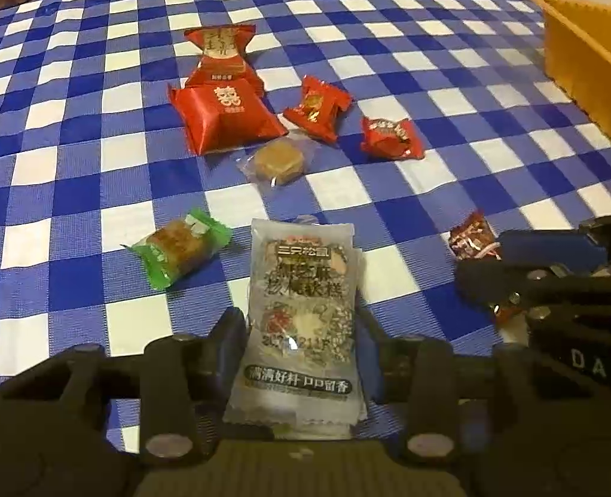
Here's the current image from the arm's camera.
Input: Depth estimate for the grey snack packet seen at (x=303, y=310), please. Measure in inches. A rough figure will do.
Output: 6 inches.
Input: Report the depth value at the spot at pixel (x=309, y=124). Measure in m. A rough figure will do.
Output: 0.25 meters.
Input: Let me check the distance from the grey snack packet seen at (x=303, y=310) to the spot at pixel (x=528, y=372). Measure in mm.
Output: 84 millimeters.
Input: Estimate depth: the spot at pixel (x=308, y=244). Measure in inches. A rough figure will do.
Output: 7 inches.
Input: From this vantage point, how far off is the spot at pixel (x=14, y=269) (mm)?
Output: 181 millimeters.
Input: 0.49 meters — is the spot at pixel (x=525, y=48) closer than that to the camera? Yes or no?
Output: Yes.
